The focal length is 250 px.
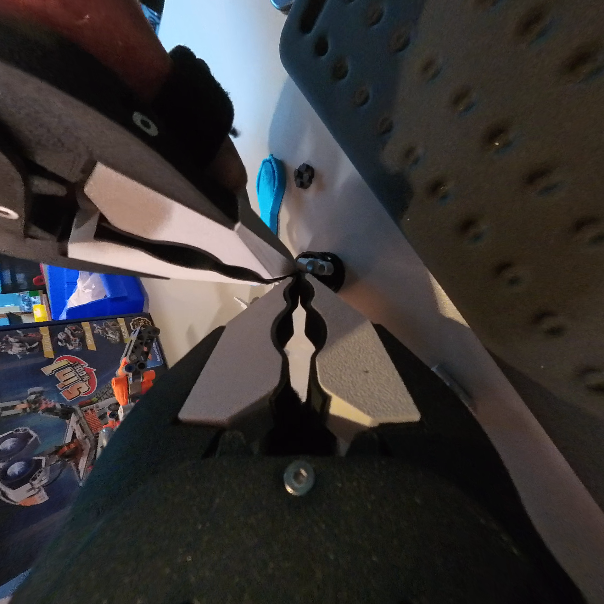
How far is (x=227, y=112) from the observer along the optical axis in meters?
0.08

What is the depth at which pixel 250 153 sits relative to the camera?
21.5cm

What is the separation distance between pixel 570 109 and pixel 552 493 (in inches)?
5.80

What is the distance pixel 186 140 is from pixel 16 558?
1.291ft

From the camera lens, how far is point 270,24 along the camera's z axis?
18.4 centimetres

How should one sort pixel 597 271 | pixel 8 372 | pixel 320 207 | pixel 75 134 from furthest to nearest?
pixel 8 372, pixel 320 207, pixel 597 271, pixel 75 134

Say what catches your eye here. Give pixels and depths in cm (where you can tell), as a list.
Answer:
- picture box (49, 408): 29.5 cm
- black gear (303, 175): 17.7 cm
- dark perforated chair (490, 163): 9.6 cm
- blue bin (98, 294)

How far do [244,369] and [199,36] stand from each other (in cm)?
33.4

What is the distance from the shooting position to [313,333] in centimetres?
10.8

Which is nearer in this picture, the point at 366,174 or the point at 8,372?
the point at 366,174

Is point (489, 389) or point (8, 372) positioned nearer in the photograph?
point (489, 389)

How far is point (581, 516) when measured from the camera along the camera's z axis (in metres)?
0.10

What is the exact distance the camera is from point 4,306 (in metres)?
4.87

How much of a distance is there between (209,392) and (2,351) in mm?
398

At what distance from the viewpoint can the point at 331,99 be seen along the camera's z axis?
0.458 ft

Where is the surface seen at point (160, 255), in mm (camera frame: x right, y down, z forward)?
(-59, -19, 106)

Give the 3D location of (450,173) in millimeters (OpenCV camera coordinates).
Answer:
(62, -53, 105)

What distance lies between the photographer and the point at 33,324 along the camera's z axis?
329 mm
